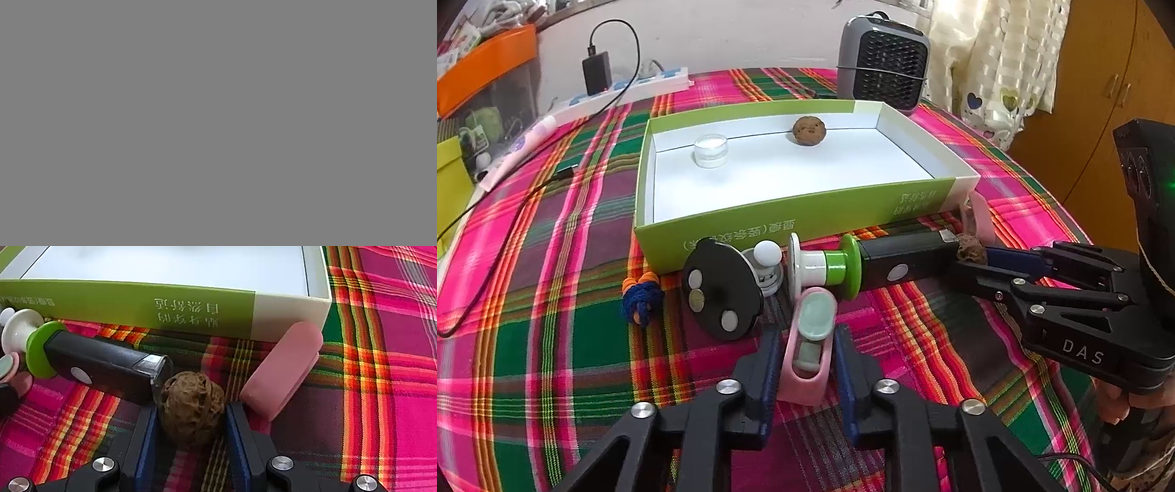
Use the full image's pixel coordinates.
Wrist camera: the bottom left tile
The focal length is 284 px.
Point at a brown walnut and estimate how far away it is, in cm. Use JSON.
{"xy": [191, 410], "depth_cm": 10.7}
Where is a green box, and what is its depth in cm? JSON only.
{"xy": [117, 293], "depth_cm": 14.8}
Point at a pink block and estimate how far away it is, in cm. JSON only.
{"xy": [283, 376], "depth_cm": 11.4}
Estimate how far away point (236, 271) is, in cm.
19.2
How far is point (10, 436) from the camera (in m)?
0.129
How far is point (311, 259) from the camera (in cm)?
16.6
